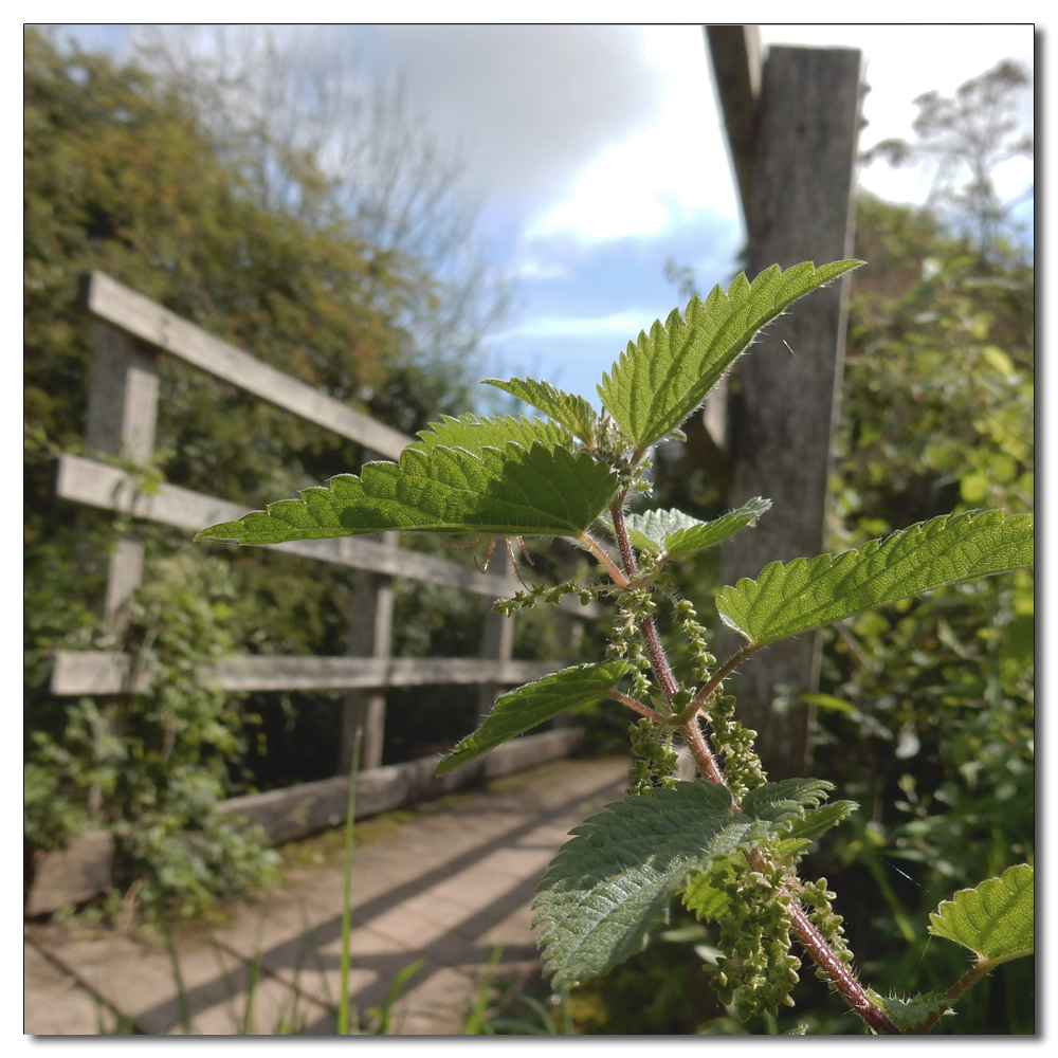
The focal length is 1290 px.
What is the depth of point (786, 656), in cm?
230.4
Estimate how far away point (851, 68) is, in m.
2.236
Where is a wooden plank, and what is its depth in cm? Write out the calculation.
Pixel: (795, 381)
Endpoints: (768, 772), (810, 53)
Apparent span = sqrt((810 - 768)**2 + (772 - 53)**2) = 720 px
True span ~ 127.1 cm
Depth = focal length * true span / apparent span = 1290 * 127.1 / 720 = 227.7 cm
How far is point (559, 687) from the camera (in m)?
1.122
